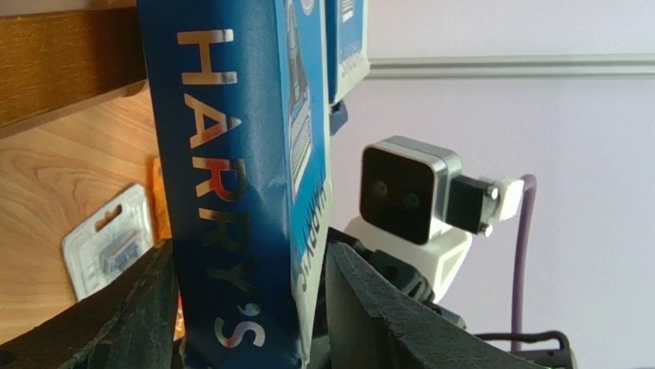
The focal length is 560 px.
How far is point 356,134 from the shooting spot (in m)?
0.999

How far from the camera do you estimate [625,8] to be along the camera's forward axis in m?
0.880

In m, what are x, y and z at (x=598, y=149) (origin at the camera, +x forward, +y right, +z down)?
(0.932, 0.419, -0.056)

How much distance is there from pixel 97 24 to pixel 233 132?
42 mm

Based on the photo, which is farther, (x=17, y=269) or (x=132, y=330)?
(x=17, y=269)

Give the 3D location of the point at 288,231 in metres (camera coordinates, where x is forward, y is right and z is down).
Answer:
(0.123, -0.009, 0.010)

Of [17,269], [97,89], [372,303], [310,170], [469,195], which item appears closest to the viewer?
[372,303]

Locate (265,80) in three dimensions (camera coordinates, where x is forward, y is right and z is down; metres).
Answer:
(0.112, -0.013, -0.021)

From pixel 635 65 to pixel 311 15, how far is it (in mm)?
933

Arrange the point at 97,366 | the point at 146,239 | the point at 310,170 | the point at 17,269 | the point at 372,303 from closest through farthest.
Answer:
the point at 97,366 → the point at 372,303 → the point at 310,170 → the point at 17,269 → the point at 146,239

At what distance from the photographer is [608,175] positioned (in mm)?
923

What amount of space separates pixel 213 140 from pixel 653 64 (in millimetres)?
981

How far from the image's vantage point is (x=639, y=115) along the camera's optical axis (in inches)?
36.52

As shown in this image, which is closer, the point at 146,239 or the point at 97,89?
the point at 97,89

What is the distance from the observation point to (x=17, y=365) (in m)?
0.064

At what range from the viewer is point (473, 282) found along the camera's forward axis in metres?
0.941

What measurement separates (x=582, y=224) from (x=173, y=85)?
0.915 metres

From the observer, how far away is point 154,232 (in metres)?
0.466

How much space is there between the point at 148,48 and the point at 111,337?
5.9 centimetres

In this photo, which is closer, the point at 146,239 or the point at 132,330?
the point at 132,330

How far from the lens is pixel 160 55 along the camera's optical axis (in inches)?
4.33

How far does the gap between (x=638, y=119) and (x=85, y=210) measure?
33.77 inches

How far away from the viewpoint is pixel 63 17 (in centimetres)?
11.1
